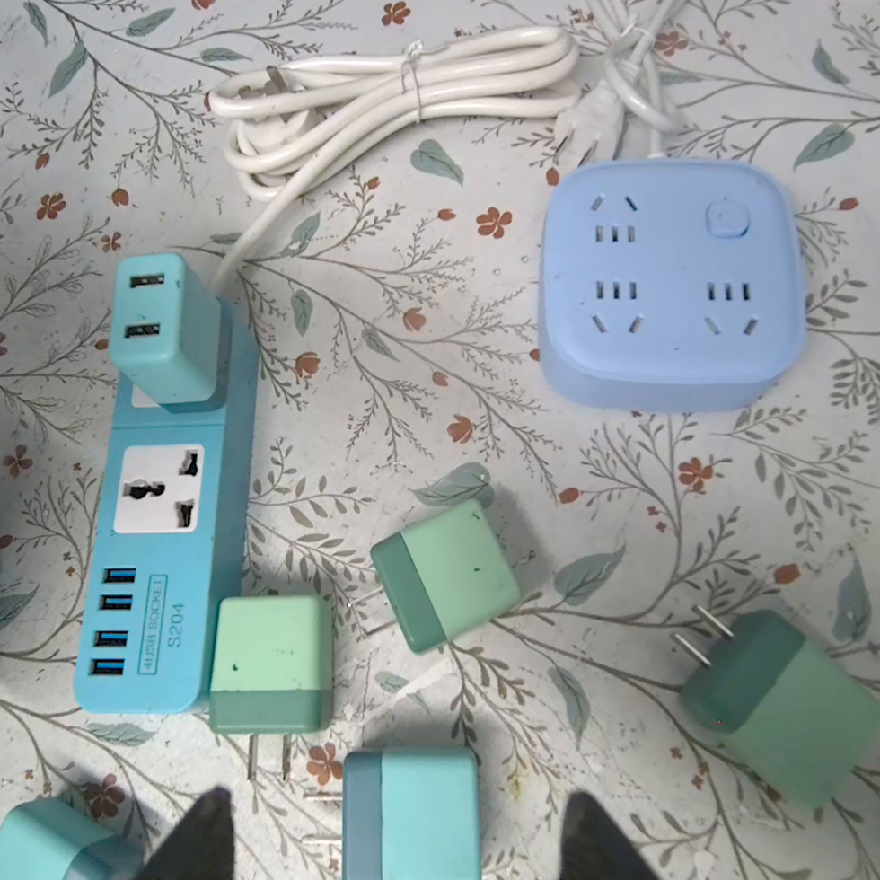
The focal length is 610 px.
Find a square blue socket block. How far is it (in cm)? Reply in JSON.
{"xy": [413, 836], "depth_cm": 19.7}
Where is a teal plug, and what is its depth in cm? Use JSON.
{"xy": [772, 693], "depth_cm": 19.6}
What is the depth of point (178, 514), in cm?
23.7
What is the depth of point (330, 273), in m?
0.295
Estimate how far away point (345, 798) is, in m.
0.204
